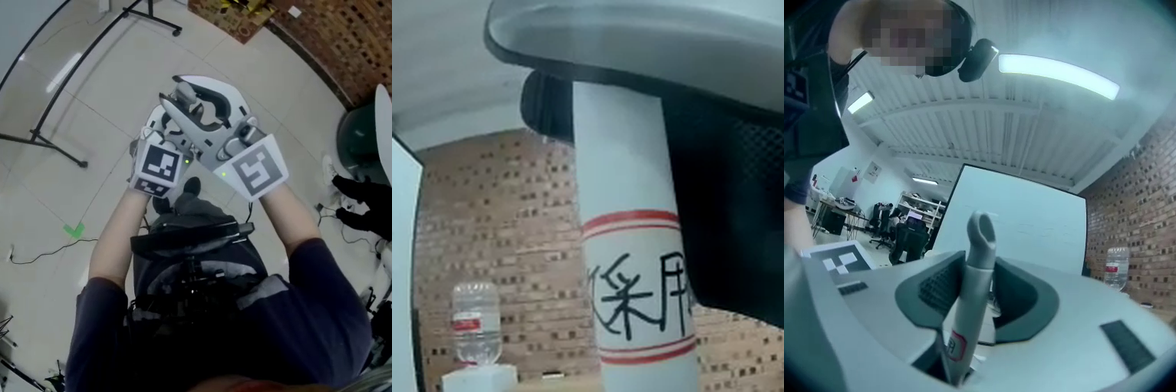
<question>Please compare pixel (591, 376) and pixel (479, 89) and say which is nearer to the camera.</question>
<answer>Going with pixel (591, 376).</answer>
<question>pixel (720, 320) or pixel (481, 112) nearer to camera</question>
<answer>The closer one is pixel (720, 320).</answer>
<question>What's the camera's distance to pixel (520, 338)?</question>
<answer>Somewhere near 4.9 feet.</answer>
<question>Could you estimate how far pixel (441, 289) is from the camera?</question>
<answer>Close to 5.6 feet.</answer>
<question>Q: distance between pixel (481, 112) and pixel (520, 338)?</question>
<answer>The distance is about 5.7 feet.</answer>
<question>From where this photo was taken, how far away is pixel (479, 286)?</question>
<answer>Somewhere near 4.6 feet.</answer>
